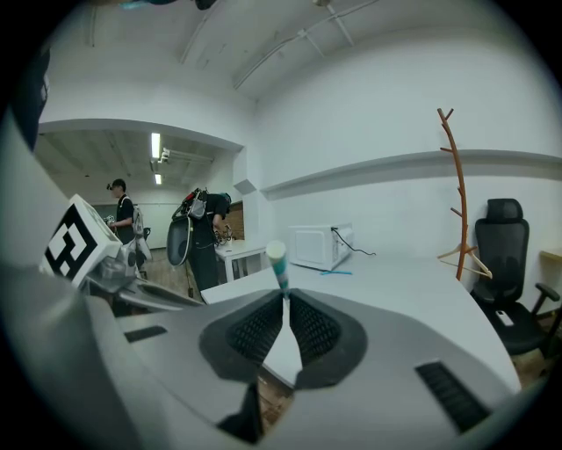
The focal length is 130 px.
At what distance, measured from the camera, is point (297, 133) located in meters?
1.285

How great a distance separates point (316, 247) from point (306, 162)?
913 millimetres

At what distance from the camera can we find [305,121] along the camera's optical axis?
3.962 feet

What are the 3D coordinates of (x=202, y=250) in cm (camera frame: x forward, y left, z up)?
(112.9, 77.0, -25.6)

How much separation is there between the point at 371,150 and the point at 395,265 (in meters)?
0.832

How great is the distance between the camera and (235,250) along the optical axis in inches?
51.64

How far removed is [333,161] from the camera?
1.050m

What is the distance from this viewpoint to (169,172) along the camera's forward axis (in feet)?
12.097

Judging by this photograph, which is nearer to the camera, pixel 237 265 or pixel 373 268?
pixel 373 268

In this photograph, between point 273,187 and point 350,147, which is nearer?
point 350,147

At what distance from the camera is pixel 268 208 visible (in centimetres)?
183.3

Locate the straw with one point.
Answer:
(278,264)

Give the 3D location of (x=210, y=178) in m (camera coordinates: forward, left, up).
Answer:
(3.232, 1.991, 1.223)

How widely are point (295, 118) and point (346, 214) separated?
4.013 feet

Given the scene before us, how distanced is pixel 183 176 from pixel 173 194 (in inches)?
31.83

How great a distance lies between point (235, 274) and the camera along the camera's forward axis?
210.0 centimetres

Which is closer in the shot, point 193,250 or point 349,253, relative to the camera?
point 349,253

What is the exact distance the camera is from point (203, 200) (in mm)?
1138
